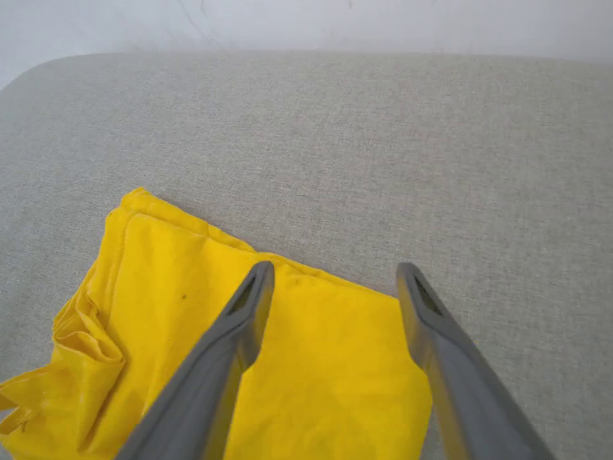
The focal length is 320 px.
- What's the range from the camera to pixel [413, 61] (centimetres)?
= 31.0
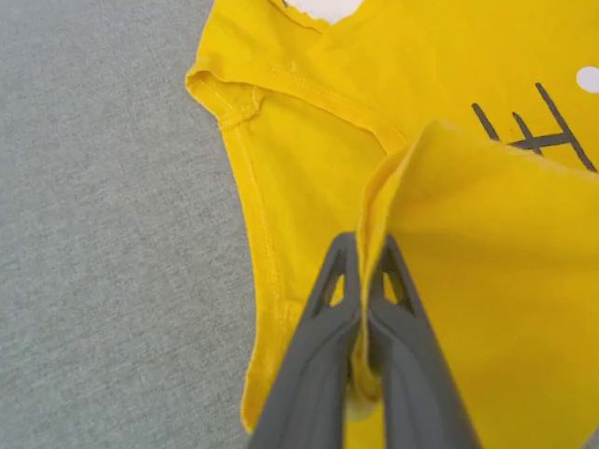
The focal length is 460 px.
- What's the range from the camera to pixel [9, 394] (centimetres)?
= 19.8
